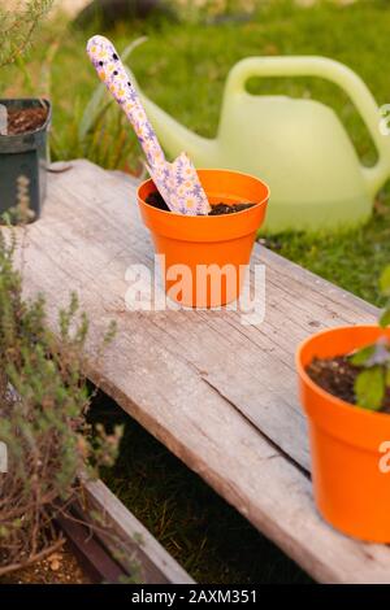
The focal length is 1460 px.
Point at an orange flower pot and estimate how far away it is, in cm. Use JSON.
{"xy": [207, 239], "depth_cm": 143.0}
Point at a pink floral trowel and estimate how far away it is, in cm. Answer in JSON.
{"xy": [157, 166], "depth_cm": 146.9}
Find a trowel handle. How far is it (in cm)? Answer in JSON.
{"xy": [124, 95], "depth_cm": 145.1}
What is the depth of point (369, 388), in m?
1.155
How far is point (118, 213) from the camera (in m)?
1.705
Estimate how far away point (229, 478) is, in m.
1.260
